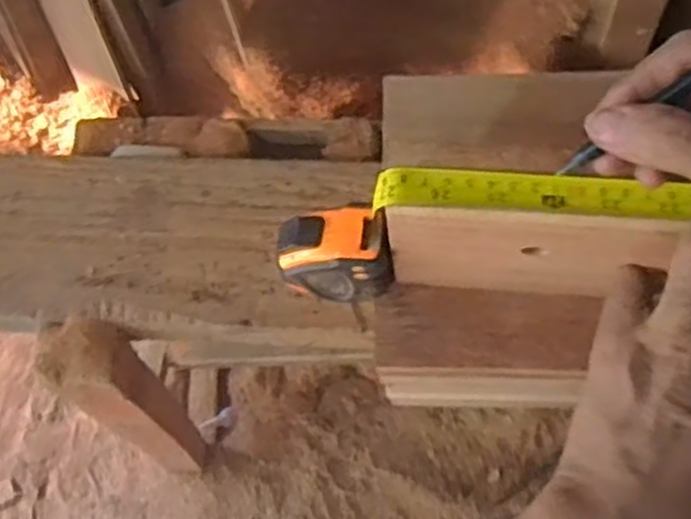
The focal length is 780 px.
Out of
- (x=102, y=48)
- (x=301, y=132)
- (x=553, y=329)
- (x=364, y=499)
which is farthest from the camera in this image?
(x=364, y=499)

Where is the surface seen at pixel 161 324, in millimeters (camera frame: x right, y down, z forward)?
(-158, 56, 678)

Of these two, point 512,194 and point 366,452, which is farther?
point 366,452

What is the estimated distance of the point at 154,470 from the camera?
1.330 meters

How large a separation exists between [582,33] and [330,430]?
788 millimetres

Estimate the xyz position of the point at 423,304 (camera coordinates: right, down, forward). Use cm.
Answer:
(4.9, 2.8, 48.7)

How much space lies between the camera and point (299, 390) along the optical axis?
4.428ft

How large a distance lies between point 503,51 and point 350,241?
98.0 centimetres

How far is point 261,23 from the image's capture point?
123.8cm

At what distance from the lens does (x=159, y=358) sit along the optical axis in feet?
3.725

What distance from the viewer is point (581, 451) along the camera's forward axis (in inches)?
13.10

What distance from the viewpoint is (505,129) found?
56.4cm

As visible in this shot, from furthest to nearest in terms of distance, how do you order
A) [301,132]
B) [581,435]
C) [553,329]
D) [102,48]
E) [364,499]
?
[364,499]
[102,48]
[301,132]
[553,329]
[581,435]

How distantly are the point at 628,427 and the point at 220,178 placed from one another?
0.464 m

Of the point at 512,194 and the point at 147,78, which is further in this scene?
the point at 147,78

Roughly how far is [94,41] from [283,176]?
0.627 m

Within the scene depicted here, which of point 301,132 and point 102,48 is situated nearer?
point 301,132

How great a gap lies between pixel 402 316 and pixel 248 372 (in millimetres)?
936

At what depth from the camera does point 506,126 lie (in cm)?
56.2

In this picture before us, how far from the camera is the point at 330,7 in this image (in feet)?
4.343

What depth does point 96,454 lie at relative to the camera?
1359 millimetres

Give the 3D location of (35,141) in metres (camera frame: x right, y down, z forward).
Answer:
(-0.504, -0.191, 1.279)

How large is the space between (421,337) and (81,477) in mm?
1062
